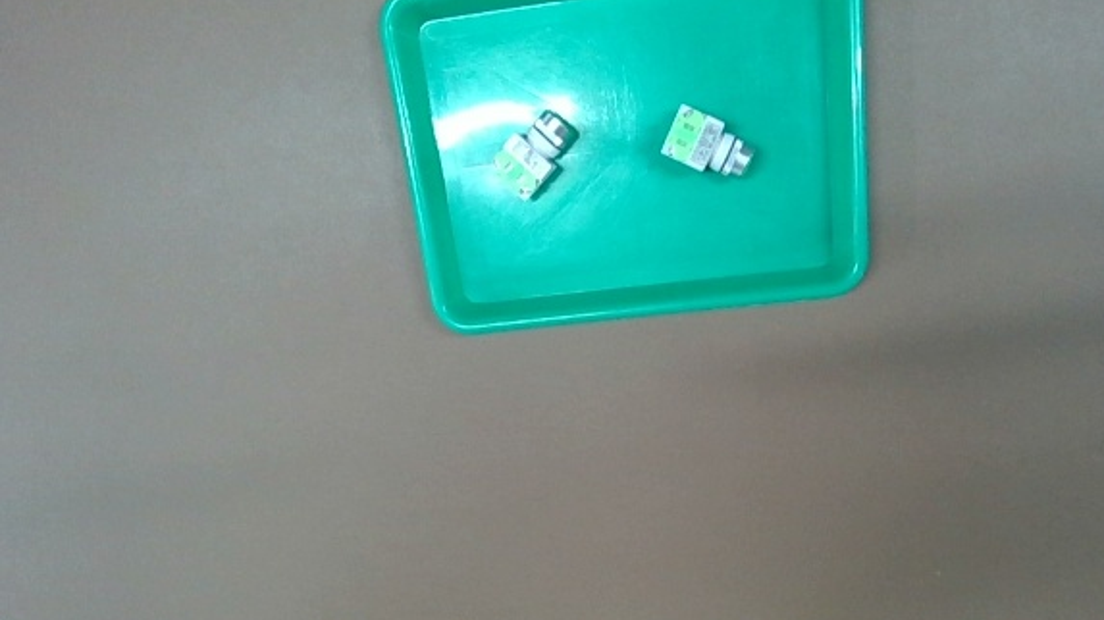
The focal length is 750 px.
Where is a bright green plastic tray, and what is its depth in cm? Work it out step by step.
Position in the image: (738, 27)
Endpoints: (408, 154), (862, 108)
Size in pixels = sqrt((862 - 408)**2 + (154 - 108)**2) = 456 px
Physical size ~ 33.4 cm
Distance from the camera = focal length * physical size / size in pixels = 750 * 33.4 / 456 = 54.9 cm
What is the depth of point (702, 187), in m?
0.57
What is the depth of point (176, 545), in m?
0.69
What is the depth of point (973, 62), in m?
0.54
